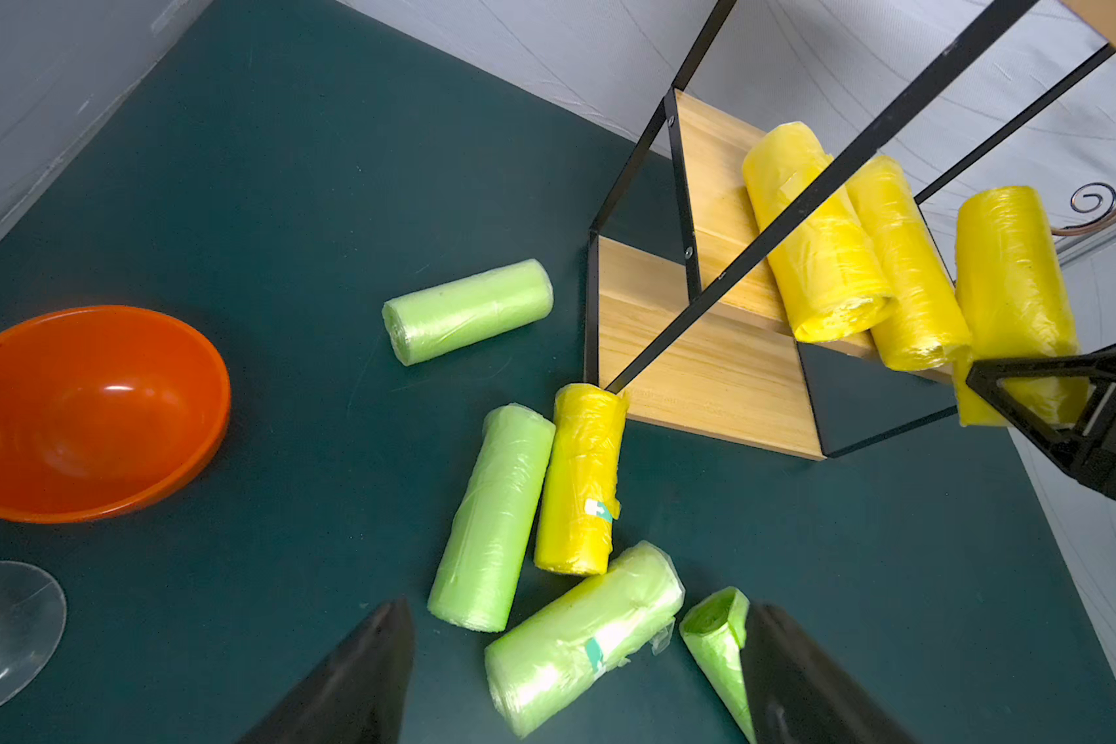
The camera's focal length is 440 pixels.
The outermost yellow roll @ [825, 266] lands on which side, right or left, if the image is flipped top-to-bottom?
right

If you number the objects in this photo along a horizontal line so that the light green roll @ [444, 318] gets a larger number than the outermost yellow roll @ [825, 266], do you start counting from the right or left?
right

